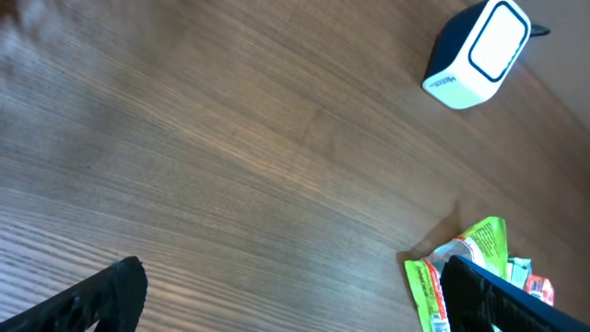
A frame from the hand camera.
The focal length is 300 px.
How far should the hand move laterally to line up with the green packet?
1: left 26.2 cm
2: right 26.2 cm
2: right 26.2 cm
To aim the TCP right at the white box-shaped plastic scanner, is that up or down in the image?
1: down
2: up
2: up
For alignment with the white box-shaped plastic scanner, what lateral step should the arm take?
1: right 23.4 cm
2: left 23.4 cm
1: right 23.4 cm
